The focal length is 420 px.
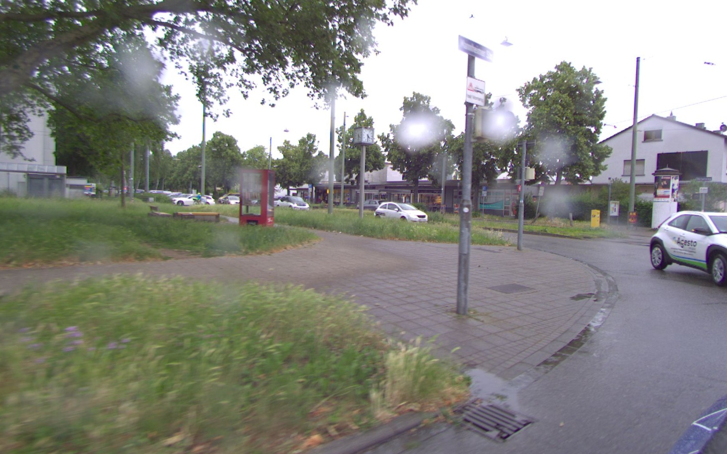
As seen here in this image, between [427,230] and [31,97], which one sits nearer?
[427,230]

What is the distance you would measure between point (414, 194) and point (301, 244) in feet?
123

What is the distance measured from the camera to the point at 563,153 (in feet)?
104

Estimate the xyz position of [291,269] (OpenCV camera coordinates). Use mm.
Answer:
(-1404, 789, 8322)

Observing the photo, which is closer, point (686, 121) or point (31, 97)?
point (31, 97)

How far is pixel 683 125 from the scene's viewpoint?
1381 inches

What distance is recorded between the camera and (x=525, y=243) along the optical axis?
16453mm

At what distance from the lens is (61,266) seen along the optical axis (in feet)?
24.1

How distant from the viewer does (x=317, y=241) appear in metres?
12.8

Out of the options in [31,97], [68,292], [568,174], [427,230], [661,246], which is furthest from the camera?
[568,174]

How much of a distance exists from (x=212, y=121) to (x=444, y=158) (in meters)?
30.3

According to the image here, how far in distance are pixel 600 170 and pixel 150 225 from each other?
1310 inches

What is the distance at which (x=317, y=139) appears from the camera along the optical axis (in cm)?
6744

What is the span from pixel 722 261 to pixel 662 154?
111 ft

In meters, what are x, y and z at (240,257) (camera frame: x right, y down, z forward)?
(-2.64, 0.63, 9.16)

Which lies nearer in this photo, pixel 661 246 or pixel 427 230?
pixel 661 246

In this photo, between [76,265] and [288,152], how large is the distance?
66197mm

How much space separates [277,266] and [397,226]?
26.4ft

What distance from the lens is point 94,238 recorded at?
826cm

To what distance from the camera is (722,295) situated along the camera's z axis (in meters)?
7.66

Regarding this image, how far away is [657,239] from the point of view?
11.4 metres

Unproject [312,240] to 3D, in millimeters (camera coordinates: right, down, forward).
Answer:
(-1574, 394, 12941)

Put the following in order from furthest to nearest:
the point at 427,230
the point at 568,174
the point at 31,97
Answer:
the point at 568,174
the point at 31,97
the point at 427,230
